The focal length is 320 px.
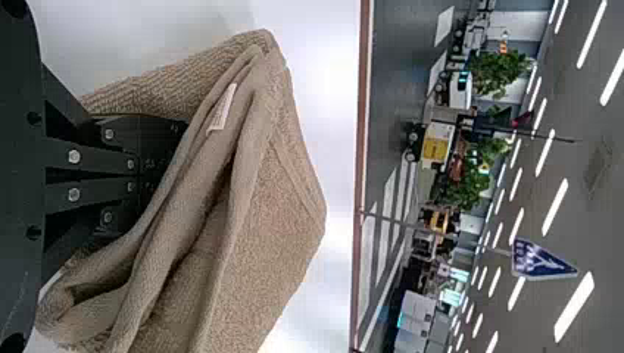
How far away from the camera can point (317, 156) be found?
39.3cm

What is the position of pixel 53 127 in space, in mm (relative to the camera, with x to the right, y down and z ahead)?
(-109, -20, 133)

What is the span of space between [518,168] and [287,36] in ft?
25.69

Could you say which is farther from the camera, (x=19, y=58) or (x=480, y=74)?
(x=480, y=74)

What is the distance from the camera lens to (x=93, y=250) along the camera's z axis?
16.9cm

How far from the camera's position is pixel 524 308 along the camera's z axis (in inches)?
203.29

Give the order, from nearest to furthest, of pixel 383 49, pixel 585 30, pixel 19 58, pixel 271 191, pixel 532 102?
pixel 19 58, pixel 271 191, pixel 383 49, pixel 585 30, pixel 532 102

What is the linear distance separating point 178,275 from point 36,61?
4.91 inches

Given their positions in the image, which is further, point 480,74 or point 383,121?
point 480,74

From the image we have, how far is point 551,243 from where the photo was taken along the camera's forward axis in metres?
4.56

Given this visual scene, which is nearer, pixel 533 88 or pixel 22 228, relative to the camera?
pixel 22 228

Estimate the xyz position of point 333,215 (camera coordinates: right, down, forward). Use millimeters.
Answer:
(32, 62, 490)

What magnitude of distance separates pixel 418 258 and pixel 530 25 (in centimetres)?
540.8

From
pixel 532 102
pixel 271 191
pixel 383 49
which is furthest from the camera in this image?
pixel 532 102

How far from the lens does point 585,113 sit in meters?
4.32

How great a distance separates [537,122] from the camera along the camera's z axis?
5.94m

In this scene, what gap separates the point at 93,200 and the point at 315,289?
1.344ft

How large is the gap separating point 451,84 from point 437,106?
53.2 centimetres

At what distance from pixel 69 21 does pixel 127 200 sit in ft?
0.31

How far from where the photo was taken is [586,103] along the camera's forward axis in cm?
433.8

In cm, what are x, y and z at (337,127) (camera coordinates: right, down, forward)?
(3.4, -6.3, 42.2)

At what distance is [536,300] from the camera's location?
187.17 inches

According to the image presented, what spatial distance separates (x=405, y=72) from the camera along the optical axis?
3561mm
